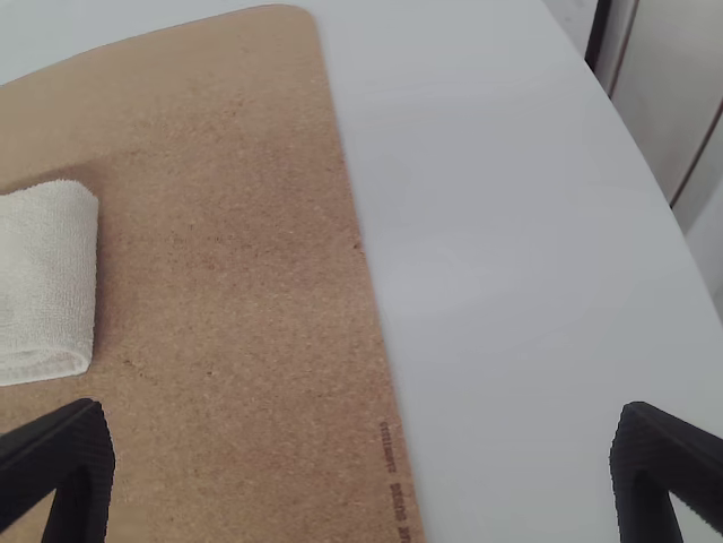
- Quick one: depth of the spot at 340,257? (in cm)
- 31.4 cm
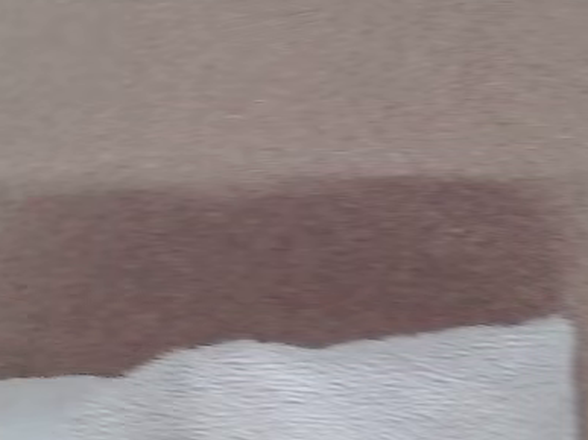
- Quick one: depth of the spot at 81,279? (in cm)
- 25.8 cm
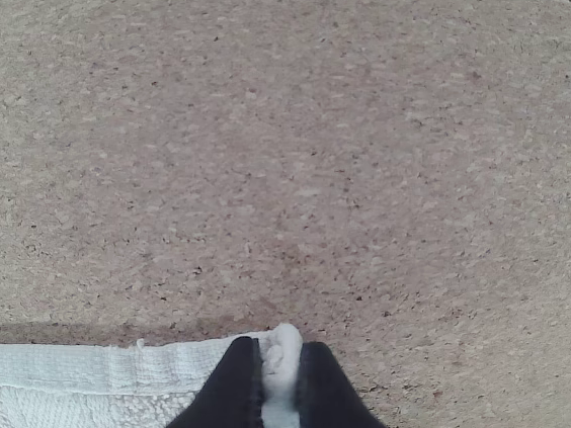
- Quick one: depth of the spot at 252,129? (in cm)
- 10.0 cm
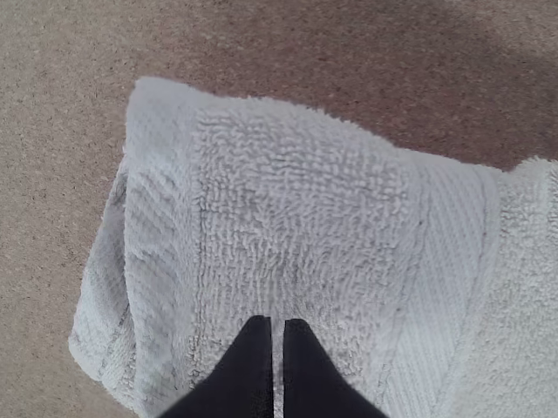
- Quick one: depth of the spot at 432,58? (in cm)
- 14.8 cm
